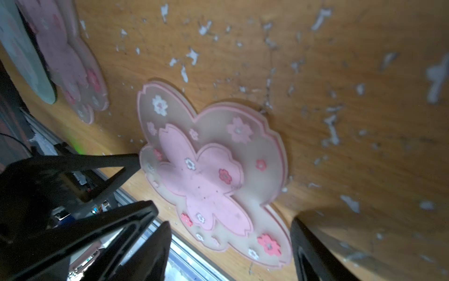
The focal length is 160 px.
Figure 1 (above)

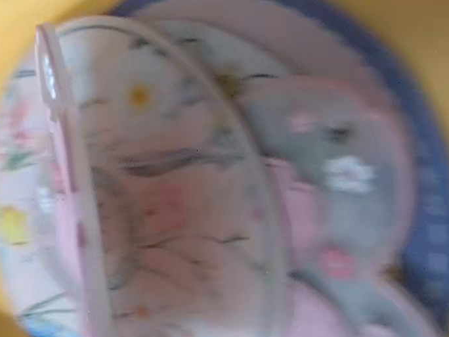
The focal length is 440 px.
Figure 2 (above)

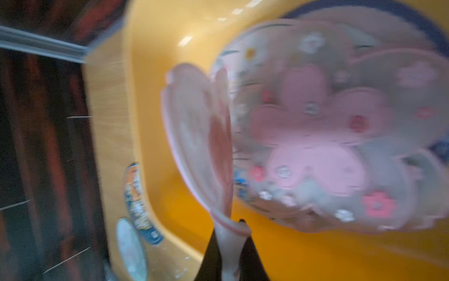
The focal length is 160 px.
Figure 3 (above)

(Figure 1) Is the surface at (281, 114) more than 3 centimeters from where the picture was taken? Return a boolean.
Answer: true
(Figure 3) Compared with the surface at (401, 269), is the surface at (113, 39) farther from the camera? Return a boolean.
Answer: true
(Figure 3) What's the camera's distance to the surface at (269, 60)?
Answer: Roughly 15.4 centimeters.
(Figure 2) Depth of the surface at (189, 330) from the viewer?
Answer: Close to 18.0 centimeters.
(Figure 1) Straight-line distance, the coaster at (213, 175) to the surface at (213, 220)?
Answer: Best guess: 4.7 centimeters.
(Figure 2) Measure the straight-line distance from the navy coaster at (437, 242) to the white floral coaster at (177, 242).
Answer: My estimate is 8.2 centimeters.
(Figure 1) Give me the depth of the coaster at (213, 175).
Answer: Roughly 11.2 centimeters.
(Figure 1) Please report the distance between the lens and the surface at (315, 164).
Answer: Roughly 7.2 centimeters.
